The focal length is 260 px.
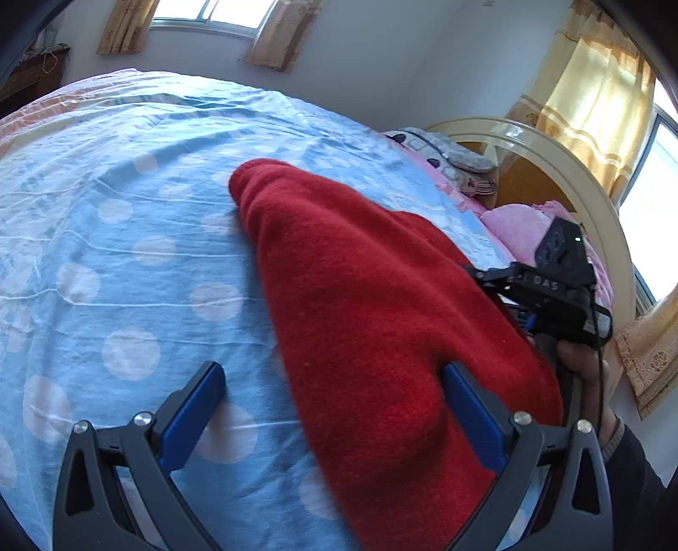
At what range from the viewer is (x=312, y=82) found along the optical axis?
1.415 metres

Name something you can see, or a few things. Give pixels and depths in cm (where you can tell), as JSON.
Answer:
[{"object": "bed", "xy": [127, 263], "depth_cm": 11.6}, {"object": "red knitted sweater", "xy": [373, 305], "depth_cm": 11.3}, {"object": "cream headboard", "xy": [585, 187]}]

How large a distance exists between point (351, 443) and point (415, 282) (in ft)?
0.274

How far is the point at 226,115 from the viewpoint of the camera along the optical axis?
14.23 inches

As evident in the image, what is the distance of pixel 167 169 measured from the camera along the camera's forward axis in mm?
188

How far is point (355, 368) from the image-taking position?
99 millimetres

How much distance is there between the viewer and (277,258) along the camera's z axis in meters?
0.130

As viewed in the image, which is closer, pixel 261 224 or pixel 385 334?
pixel 385 334

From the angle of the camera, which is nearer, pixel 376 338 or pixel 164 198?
pixel 376 338

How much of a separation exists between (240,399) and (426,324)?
9.1cm

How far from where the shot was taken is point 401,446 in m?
0.082

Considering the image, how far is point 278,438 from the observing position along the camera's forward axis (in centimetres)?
9.8

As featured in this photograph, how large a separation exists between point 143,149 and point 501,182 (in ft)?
4.400

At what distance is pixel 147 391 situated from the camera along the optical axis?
8.3 cm

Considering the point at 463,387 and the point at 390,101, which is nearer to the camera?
the point at 463,387

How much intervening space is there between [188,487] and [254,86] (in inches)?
78.73

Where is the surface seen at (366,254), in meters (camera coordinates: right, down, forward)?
(0.018, -0.017, 0.127)

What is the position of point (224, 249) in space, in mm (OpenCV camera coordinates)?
(-70, -26, 159)
